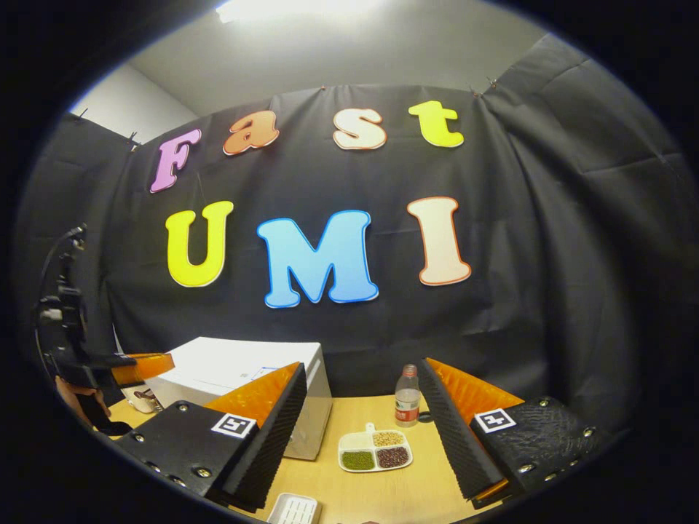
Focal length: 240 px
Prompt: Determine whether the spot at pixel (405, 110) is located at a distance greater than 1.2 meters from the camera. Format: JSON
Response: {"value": false}

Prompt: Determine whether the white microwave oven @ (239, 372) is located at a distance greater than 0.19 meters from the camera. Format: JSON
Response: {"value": true}

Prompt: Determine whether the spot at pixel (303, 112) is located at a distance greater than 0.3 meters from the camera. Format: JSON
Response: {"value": true}

